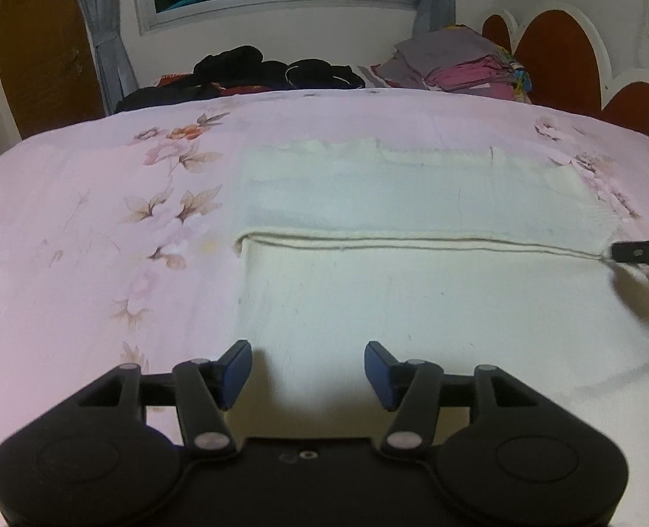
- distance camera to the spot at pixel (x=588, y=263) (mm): 220
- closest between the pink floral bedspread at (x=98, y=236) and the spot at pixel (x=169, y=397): spot at pixel (x=169, y=397)
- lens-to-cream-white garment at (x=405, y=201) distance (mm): 268
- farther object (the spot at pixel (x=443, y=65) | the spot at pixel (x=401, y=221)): spot at pixel (x=443, y=65)
